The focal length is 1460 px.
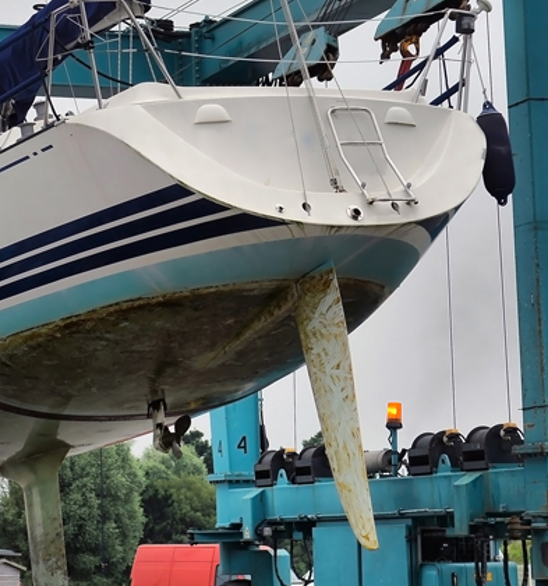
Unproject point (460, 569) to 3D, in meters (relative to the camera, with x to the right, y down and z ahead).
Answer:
(1.37, 2.03, 10.92)

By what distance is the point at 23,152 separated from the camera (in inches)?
312

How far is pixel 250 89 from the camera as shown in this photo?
7.76 m

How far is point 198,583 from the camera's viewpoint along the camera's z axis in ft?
85.9

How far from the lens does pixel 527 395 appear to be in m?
10.5

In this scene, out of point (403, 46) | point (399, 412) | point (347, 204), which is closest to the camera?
point (347, 204)

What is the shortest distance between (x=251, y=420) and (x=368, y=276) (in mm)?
6450

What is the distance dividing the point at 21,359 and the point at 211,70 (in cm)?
653

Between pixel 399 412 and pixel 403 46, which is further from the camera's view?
pixel 399 412

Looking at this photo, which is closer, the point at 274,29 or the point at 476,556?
the point at 476,556

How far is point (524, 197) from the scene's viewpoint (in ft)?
35.0

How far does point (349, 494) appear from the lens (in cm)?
798

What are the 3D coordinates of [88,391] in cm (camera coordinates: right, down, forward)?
(-116, 61, 913)

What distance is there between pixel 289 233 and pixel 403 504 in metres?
4.19

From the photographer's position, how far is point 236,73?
14.3 metres

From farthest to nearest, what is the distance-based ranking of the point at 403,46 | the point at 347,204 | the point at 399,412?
the point at 399,412 > the point at 403,46 > the point at 347,204

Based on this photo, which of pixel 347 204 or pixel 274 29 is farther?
pixel 274 29

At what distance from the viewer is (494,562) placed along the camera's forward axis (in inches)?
448

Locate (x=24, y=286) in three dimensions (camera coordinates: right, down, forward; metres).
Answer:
(-1.40, -0.03, 8.19)

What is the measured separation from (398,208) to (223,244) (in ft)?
3.11

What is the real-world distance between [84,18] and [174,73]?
23.3ft

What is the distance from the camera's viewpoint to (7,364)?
8.66 m

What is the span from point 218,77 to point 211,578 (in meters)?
13.3
